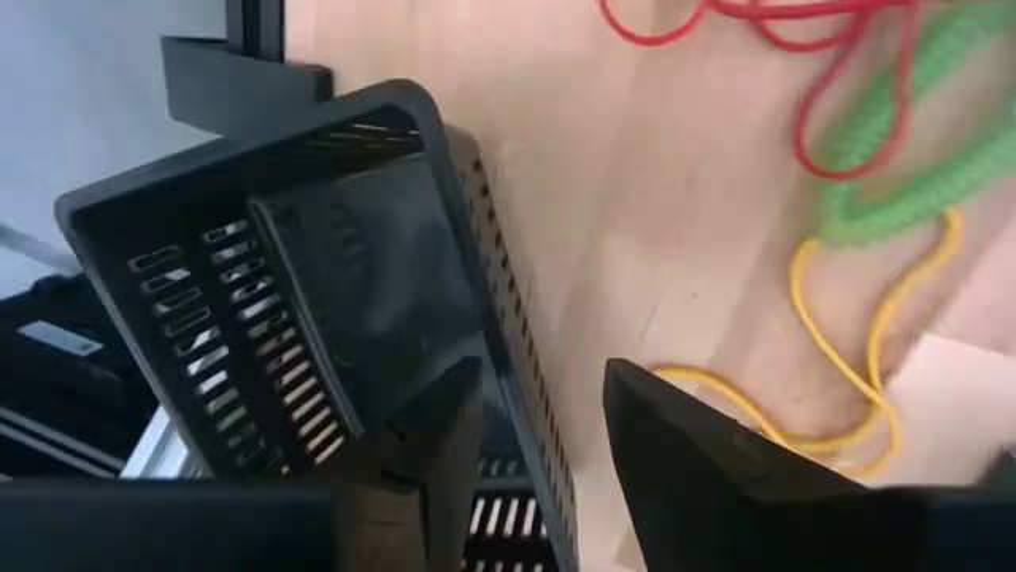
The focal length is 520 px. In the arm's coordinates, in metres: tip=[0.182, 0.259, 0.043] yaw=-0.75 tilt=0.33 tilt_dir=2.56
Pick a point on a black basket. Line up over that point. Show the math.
Black basket: at (164, 224)
Going straight down, the gripper lands at: (597, 278)
Offset right in the picture ~ -0.125 m
Offset up in the picture ~ 0.016 m
Picture right, in the arm's axes = (cos(yaw), sin(yaw)) = (cos(-0.75), sin(-0.75)) = (0.732, -0.682)
Picture up, in the arm's axes = (-sin(yaw), cos(yaw)) = (0.682, 0.732)
Move = offset right * picture right + offset up * picture up = -0.125 * (0.732, -0.682) + 0.016 * (0.682, 0.732) = (-0.081, 0.097) m
Target = tip + move = (0.182, 0.259) + (-0.081, 0.097) = (0.101, 0.356) m
Distance to move = sqrt((-0.081)**2 + 0.097**2) = 0.126 m
Lined up already (within 0.02 m)? 0.126 >= 0.02, so no
